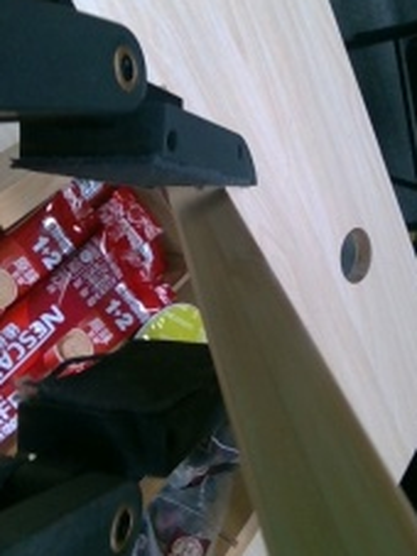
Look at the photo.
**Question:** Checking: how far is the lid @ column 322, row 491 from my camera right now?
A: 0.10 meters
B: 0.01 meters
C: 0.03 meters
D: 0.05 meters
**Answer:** D

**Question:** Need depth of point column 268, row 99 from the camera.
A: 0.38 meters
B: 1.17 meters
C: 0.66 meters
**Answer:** A

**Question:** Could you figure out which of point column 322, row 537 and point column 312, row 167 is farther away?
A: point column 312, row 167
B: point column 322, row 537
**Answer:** A

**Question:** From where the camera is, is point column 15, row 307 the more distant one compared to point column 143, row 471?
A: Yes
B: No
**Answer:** A

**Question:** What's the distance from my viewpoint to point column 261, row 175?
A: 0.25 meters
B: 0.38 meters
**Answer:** B

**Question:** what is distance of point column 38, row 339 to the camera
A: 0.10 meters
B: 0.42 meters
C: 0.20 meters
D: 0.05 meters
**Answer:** C

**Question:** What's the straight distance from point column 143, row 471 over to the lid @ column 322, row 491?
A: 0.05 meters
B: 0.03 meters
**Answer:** B

